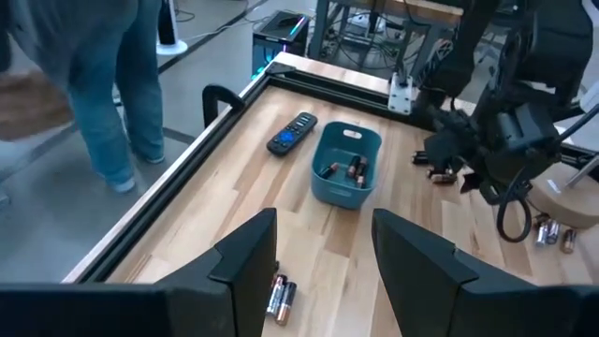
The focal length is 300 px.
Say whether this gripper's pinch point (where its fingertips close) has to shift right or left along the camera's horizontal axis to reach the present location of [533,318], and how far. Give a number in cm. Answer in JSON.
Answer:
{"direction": "right", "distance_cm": 2.3}

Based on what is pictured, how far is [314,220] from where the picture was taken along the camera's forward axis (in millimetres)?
464

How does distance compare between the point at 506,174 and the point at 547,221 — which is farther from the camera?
the point at 547,221

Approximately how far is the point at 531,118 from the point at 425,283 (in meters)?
0.340

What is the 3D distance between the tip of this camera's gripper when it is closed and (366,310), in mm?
318

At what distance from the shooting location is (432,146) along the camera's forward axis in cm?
44.1

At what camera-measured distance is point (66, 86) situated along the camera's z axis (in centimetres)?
106.1

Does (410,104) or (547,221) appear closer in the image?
(547,221)

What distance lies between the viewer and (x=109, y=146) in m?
1.249

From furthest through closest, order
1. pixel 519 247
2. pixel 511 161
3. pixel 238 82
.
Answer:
1. pixel 238 82
2. pixel 519 247
3. pixel 511 161

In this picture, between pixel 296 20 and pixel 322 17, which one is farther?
pixel 296 20

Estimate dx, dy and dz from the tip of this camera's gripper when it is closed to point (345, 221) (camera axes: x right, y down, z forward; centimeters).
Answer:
(5.9, 5.9, 36.0)

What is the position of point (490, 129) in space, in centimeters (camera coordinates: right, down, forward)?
(23.0, -5.0, 36.4)

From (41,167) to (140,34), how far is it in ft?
3.100

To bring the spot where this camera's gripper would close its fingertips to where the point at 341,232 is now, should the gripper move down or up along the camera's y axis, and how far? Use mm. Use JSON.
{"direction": "down", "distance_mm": 73}

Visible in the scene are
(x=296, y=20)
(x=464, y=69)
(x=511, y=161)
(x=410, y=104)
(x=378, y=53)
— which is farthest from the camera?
(x=378, y=53)

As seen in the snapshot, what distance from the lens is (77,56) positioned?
98.1 cm

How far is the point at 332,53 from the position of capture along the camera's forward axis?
2.587m

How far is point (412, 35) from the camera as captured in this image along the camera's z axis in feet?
9.529

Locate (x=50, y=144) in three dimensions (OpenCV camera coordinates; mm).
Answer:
(-1391, -146, 1657)

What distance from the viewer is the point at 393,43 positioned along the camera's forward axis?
9.404 ft

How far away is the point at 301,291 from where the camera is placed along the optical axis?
383 millimetres

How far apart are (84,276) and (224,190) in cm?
20.8

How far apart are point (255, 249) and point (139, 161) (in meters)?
1.794

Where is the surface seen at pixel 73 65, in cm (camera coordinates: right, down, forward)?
(-76.3, -35.2, 100.3)

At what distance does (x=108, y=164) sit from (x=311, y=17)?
1.581m

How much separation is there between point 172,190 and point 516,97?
1.535 feet
